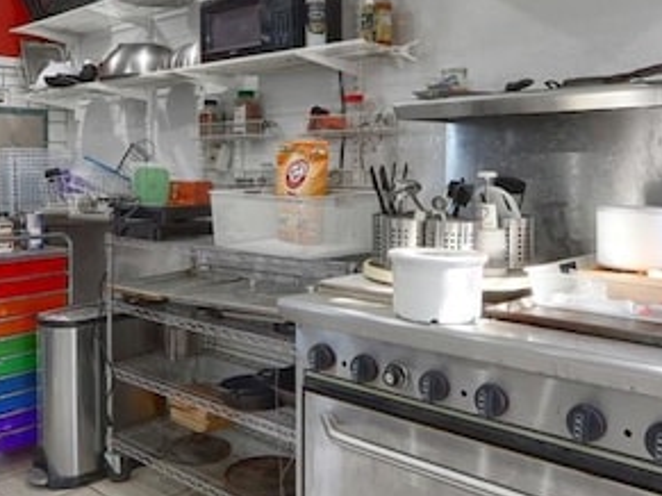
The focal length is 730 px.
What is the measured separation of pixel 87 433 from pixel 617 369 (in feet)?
7.02

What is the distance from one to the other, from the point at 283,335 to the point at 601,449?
3.61 feet

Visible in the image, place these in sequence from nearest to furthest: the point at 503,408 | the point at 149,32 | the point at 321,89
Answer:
1. the point at 503,408
2. the point at 321,89
3. the point at 149,32

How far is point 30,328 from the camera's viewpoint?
295cm

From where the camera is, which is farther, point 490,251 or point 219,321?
point 219,321

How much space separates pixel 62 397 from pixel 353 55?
166cm

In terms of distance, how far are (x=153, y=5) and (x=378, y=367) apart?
2.32 m

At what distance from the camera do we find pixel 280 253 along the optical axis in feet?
7.58

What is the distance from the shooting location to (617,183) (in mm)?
1999

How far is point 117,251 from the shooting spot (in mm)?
2849

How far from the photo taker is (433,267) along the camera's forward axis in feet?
4.97

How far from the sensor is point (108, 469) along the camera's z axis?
9.39 feet

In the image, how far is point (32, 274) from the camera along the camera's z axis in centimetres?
297

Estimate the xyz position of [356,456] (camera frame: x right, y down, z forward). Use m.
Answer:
(0.05, 0.48, 1.69)

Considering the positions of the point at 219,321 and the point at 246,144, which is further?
the point at 246,144

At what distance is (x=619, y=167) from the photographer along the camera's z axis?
1996mm

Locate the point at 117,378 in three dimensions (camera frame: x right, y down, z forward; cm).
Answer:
(-85, 52, 278)

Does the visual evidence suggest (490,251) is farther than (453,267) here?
Yes

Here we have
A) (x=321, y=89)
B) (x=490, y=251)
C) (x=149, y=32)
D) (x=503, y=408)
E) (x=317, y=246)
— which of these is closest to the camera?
(x=503, y=408)

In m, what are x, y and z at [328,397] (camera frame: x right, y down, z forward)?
(-0.01, 0.36, 1.73)

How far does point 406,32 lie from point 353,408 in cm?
138

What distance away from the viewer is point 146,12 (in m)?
3.34

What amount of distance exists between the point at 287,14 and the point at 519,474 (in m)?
1.72
